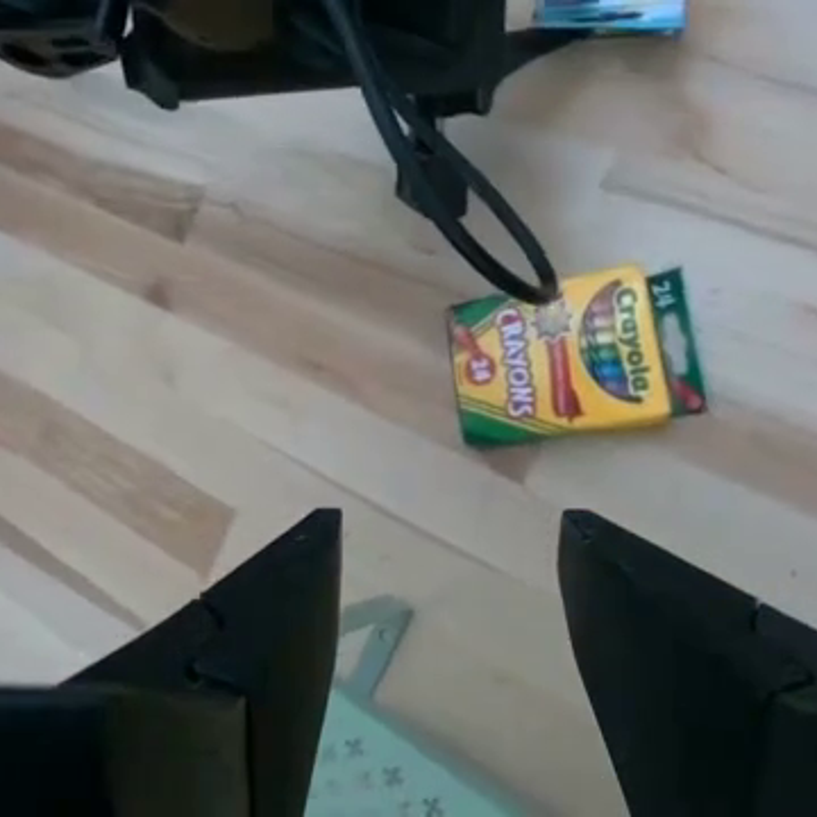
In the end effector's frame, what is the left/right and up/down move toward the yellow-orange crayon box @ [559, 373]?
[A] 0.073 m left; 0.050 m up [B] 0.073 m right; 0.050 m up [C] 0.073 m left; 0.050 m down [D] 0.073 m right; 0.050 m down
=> [D] 0.073 m right; 0.050 m down
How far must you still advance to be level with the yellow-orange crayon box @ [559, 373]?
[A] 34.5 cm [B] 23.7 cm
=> [B] 23.7 cm
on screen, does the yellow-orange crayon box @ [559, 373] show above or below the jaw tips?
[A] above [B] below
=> [A] above
